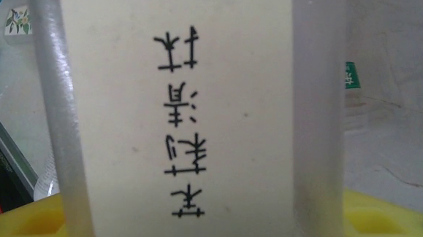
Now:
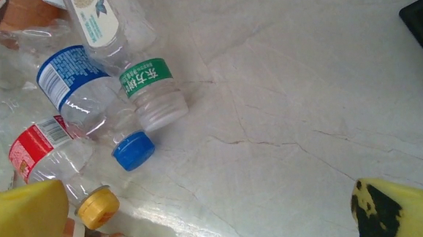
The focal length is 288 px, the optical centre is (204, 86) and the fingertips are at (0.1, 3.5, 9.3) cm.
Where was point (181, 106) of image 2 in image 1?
[366, 123]
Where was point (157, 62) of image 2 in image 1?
[352, 67]
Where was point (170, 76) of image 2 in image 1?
[358, 86]
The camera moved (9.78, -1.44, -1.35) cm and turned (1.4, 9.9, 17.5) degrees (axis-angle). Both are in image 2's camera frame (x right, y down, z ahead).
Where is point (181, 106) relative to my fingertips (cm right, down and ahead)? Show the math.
In image 1: (366, 123)
Lens distortion: small
Without the rotation = (366, 123) rotated by (-1.4, -9.9, -17.5) degrees = (311, 87)
Shift in x = 311 − 181 = 130 px
Pixels from centre = 311 − 204 = 107 px
Depth = (focal length × move right − pixels from centre × move ahead) / shift = (288 × 9.78 − 107 × (-1.35)) / 130 = (2816.64 − (-144.45)) / 130 = 2961.09 / 130 = 22.8 cm
Right of the camera = (x − centre x) × depth / focal length = (181 − 204) × 22.8 / 288 = -1.8 cm
Down from the camera = (y − centre y) × depth / focal length = (106 − 86) × 22.8 / 288 = 1.6 cm
From the fingertips = (right, down, depth) − fingertips = (-1.8, 1.6, 22.8) − (0.1, 3.5, 9.3) = (-1.9, -1.9, 13.5) cm
Is that point where the fingertips would close? no
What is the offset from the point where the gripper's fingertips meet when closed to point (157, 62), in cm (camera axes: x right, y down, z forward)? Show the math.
In image 1: (352, 67)
Lens distortion: small
Without the rotation = (352, 67) rotated by (-1.4, -9.9, -17.5) degrees = (284, 42)
Shift in x = 284 − 157 = 127 px
Pixels from centre = 284 − 204 = 80 px
Depth = (focal length × move right − pixels from centre × move ahead) / shift = (288 × 9.78 − 80 × (-1.35)) / 127 = (2816.64 − (-108)) / 127 = 2924.64 / 127 = 23.0 cm
Right of the camera = (x − centre x) × depth / focal length = (157 − 204) × 23.0 / 288 = -3.8 cm
Down from the camera = (y − centre y) × depth / focal length = (62 − 86) × 23.0 / 288 = -1.9 cm
From the fingertips = (right, down, depth) − fingertips = (-3.8, -1.9, 23.0) − (0.1, 3.5, 9.3) = (-3.9, -5.4, 13.7) cm
Is that point where the fingertips would close? no
